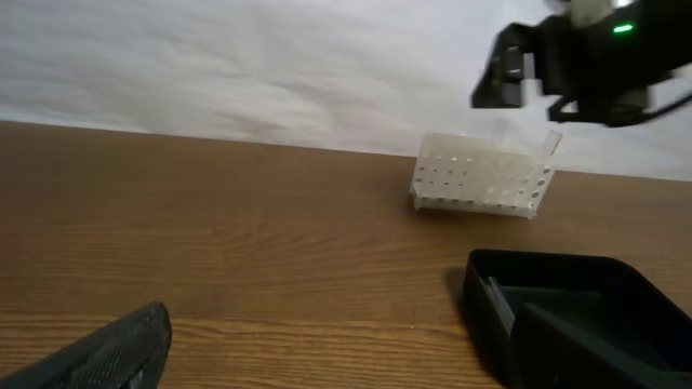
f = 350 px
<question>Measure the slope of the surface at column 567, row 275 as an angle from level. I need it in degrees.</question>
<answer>83</answer>
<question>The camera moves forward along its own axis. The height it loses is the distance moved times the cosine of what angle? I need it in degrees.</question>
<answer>60</answer>
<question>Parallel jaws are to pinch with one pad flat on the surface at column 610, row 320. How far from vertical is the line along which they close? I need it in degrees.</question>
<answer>2</answer>
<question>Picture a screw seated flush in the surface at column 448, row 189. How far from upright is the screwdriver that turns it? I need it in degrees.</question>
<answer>90</answer>
